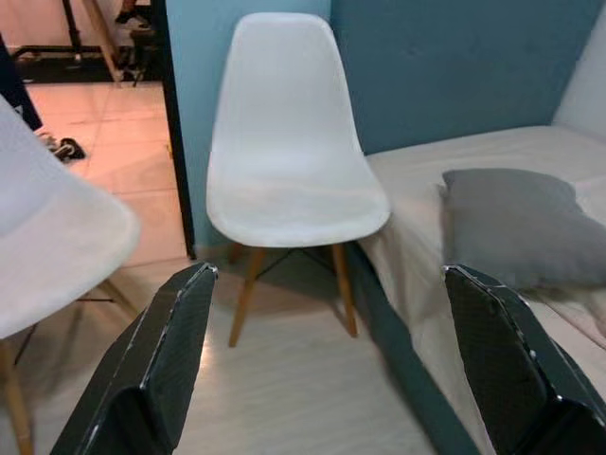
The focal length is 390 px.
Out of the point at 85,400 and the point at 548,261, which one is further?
the point at 548,261

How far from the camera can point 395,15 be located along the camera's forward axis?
3.006 ft

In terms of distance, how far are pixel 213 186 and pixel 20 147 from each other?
406 millimetres

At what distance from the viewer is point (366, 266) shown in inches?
37.38

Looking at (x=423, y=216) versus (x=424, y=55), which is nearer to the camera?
(x=423, y=216)

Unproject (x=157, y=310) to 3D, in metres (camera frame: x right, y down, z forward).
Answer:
(-0.032, 0.018, 0.083)

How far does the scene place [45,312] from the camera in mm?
611

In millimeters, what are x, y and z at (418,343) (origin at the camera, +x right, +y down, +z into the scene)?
(218, 225, 750)

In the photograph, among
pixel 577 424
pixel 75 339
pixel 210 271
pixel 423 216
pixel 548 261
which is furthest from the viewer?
pixel 75 339

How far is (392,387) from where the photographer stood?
921 millimetres

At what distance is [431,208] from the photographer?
83.7cm

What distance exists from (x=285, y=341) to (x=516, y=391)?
98.3cm

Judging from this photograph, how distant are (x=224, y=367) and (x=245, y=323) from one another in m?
0.14

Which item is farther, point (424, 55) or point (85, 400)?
point (424, 55)

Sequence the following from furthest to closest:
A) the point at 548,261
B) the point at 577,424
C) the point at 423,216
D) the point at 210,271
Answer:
the point at 423,216 > the point at 548,261 > the point at 210,271 > the point at 577,424

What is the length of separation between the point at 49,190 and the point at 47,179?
0.97 inches

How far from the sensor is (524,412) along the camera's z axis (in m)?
0.07

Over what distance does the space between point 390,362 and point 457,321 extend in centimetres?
92.2

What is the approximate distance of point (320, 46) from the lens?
90.8 centimetres

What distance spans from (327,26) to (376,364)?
83.0 centimetres

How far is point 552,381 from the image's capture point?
6.8cm

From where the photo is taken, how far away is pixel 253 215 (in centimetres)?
81.0

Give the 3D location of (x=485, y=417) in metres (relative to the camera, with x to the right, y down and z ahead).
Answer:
(0.040, 0.042, 0.086)
